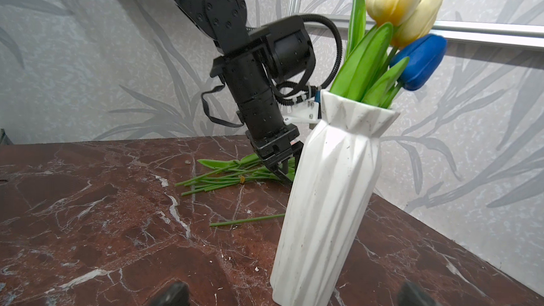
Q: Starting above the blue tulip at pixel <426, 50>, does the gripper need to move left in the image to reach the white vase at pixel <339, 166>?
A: Yes
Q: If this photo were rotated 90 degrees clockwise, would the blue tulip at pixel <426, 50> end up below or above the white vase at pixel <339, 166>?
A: Below
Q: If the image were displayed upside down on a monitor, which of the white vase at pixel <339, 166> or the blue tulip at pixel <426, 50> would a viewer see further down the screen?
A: The blue tulip
